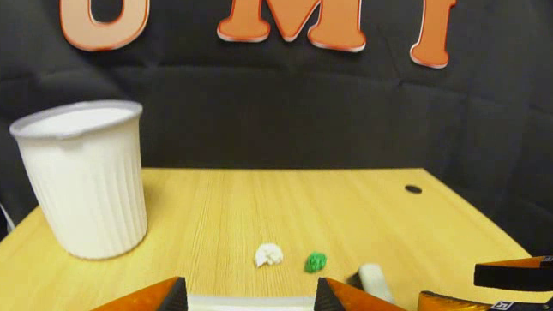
Prompt: Need depth of the white ribbed bin at pixel [82, 181] from the camera. Use inches. Just the number.
Response: 10.8

Prompt: What's the depth of point [127, 69] in this frame? Use inches. Just the number.
Response: 18.6

Prompt: distance from camera to point [201, 140]? Use inches. Just the number.
Response: 22.8

Prompt: Give me the depth of point [410, 54]. Use inches. Just the number.
Response: 23.2

Prompt: how far past point [136, 170] is point [464, 251], depth-wise
Use inches. Just the number.
Response: 2.6

Prompt: Distance of the white ribbed bin at pixel [82, 181] relative to point [201, 140]? Use inches. Just the number.
Response: 12.7

Prompt: Compare point [360, 77] with point [70, 187]: which one is closer to the camera?
Response: point [70, 187]

Prompt: Roughly how far is point [127, 69] from point [136, 170] in the actual scene? Use inches. Just the number.
Response: 10.8

